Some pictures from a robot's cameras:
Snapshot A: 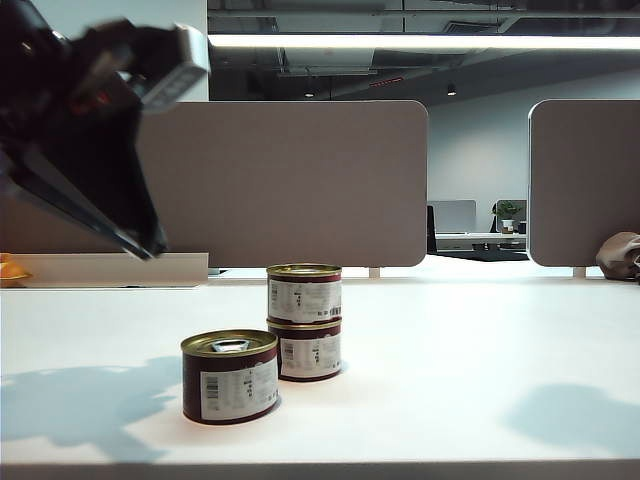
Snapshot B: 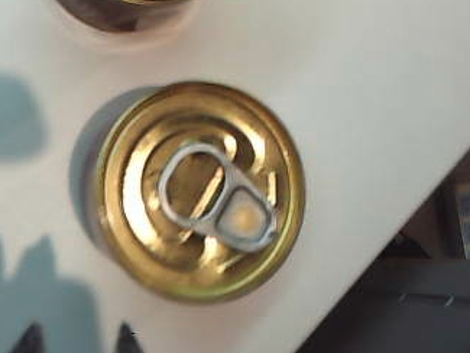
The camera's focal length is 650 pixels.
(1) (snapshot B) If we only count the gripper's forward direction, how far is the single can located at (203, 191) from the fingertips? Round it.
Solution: ~7 cm
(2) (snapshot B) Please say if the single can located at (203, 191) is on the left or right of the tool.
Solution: right
